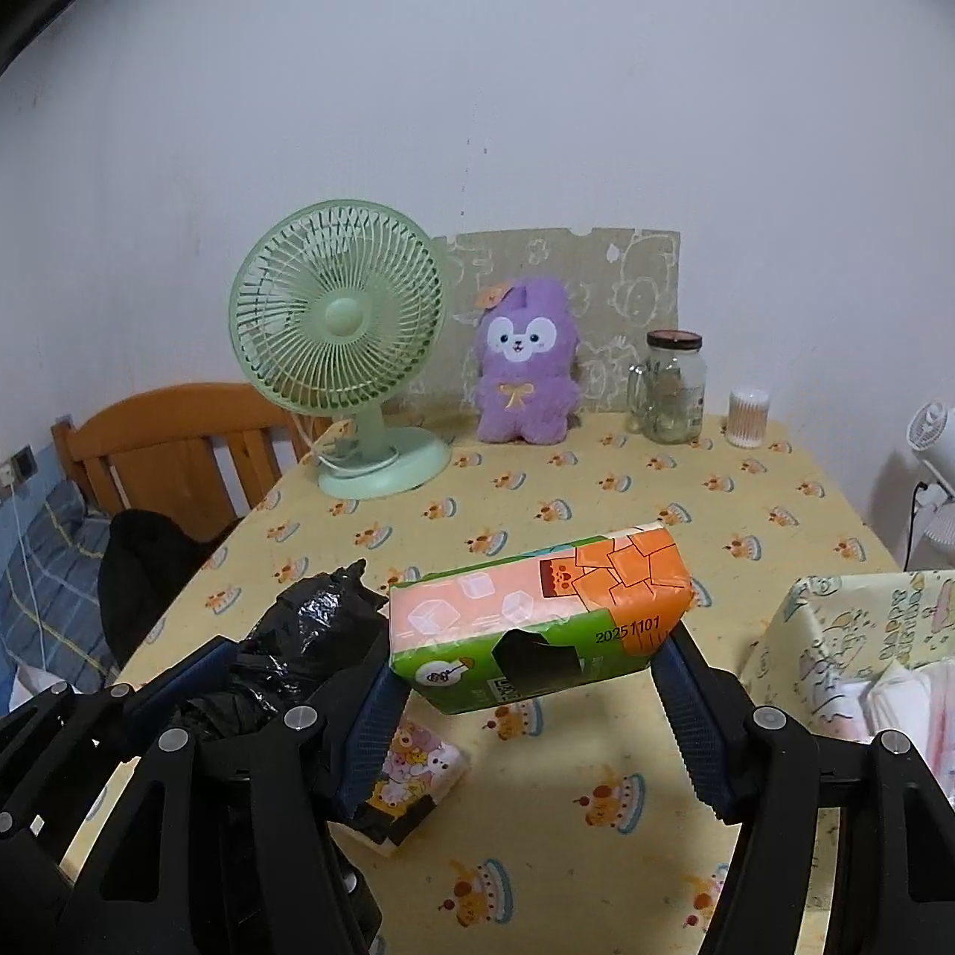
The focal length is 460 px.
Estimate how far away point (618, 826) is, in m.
0.19
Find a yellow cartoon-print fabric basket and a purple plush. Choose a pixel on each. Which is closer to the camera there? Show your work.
Yellow cartoon-print fabric basket: pixel (854, 623), depth ≈ 20.4 cm
Purple plush: pixel (528, 394), depth ≈ 56.0 cm
Compare the depths: 20.4 < 56.0
Closer to the camera: yellow cartoon-print fabric basket
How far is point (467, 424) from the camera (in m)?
0.65
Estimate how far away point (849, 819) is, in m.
0.05
